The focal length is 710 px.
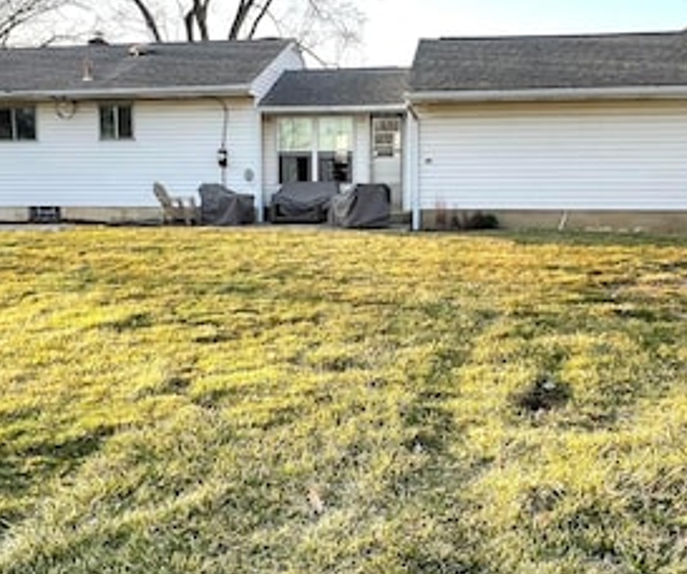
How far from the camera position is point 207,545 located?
8.23ft

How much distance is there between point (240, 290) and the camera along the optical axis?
276 inches

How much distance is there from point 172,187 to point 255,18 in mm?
15307

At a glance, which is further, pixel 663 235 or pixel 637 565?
pixel 663 235

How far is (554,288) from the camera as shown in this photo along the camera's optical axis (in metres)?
6.75

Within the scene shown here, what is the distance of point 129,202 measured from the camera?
16.7 meters

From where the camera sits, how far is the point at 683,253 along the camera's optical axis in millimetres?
9229

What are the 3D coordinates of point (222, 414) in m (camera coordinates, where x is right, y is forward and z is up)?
(-0.58, 3.74, -0.64)

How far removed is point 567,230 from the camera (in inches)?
505

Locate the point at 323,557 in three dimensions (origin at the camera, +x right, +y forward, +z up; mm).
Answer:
(-46, 2363, -881)

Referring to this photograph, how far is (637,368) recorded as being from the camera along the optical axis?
4.12m

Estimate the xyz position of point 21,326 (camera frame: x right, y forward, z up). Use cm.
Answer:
(-243, 588, -29)

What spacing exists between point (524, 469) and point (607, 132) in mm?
11776

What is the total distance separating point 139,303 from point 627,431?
4.58m

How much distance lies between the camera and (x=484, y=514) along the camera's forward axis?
2.58 meters

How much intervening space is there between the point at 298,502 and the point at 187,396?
4.81 ft

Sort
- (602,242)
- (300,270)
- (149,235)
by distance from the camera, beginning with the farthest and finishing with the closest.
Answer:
1. (149,235)
2. (602,242)
3. (300,270)

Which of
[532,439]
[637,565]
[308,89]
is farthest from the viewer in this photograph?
[308,89]

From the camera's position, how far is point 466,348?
4.78 meters

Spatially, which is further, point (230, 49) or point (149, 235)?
point (230, 49)

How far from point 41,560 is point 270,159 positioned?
14.3m

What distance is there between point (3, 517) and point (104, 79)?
15.6 meters

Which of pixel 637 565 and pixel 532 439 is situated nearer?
pixel 637 565
